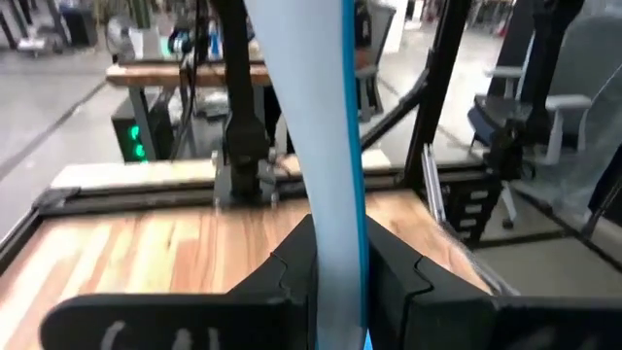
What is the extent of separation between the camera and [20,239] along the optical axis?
0.526 metres

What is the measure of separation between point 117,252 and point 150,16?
1.577 metres

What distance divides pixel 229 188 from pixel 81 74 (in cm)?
503.0

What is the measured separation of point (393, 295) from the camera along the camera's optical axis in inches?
2.76

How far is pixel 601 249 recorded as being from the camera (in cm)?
170.1

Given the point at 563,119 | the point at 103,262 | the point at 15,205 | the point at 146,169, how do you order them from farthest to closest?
1. the point at 15,205
2. the point at 563,119
3. the point at 146,169
4. the point at 103,262

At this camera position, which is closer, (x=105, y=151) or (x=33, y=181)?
(x=33, y=181)

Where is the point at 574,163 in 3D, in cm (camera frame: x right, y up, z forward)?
(154.5, 8.4, 183.7)

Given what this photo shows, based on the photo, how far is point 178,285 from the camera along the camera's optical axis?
476mm

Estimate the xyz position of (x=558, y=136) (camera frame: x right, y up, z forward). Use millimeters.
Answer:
(1274, 216, 1618)

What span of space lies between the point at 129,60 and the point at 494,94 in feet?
7.837

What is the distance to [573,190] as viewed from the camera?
1886 millimetres

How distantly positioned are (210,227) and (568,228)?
2171 mm

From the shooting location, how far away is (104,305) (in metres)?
0.034

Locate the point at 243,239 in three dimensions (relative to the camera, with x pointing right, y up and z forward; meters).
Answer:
(-0.125, -0.111, 0.565)

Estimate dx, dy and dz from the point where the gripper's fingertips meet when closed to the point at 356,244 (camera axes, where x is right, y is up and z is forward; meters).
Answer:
(0.000, 0.003, -0.033)

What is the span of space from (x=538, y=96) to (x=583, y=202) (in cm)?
169.9

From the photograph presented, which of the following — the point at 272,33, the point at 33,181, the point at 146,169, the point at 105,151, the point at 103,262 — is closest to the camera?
the point at 272,33

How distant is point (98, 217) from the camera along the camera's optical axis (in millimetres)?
595

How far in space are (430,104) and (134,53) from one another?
1.753m

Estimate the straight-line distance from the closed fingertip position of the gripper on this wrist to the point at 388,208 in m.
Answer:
0.575

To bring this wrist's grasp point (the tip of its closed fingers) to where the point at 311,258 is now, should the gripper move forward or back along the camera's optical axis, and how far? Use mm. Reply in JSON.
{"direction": "back", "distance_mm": 36}

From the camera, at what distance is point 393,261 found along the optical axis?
0.240 feet

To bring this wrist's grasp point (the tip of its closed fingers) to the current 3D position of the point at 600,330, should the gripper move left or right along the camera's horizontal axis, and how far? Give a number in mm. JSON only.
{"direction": "right", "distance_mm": 23}

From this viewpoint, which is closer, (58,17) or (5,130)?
(5,130)

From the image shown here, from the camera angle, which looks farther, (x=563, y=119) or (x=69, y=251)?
(x=563, y=119)

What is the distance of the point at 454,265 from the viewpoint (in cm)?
53.3
